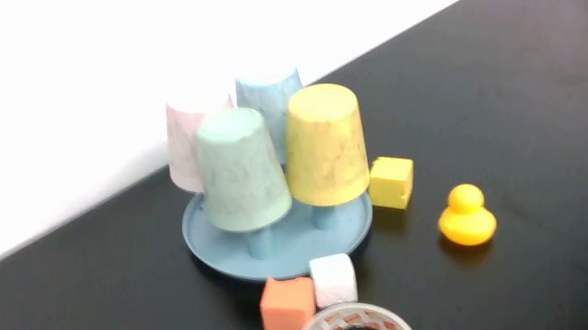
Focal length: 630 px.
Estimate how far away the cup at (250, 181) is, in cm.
55.9
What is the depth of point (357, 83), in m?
0.873
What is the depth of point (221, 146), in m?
0.511
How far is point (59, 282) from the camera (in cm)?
61.7
